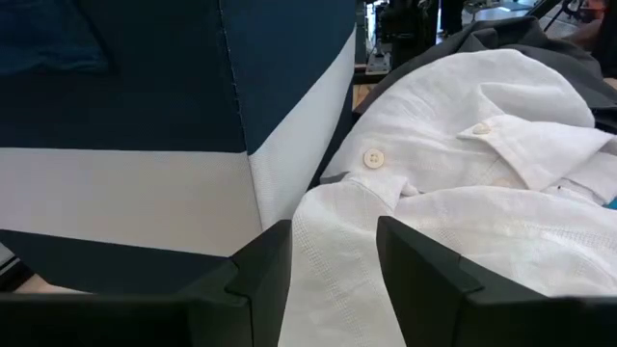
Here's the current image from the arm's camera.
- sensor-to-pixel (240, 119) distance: 10.6 cm
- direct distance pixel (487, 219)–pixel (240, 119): 13.7 cm
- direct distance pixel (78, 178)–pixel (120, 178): 2.2 cm
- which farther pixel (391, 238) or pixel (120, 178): Pixel (120, 178)
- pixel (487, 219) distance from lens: 16.4 cm
